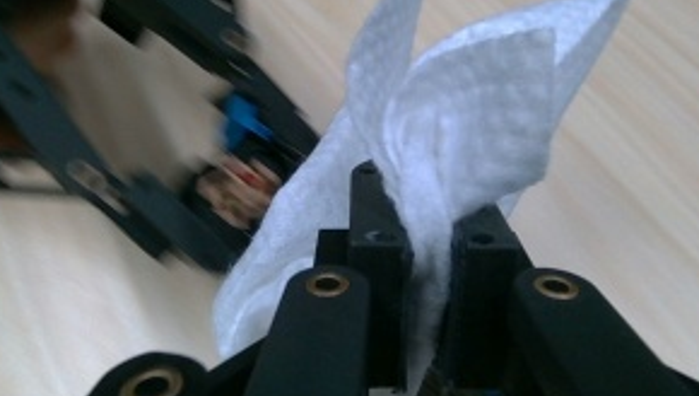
the folded white wipe near 449,114 z distance from camera - 89 mm
farther of the point at 567,25 and the point at 297,327 - The point at 567,25
depth of the point at 338,283 - 71 mm
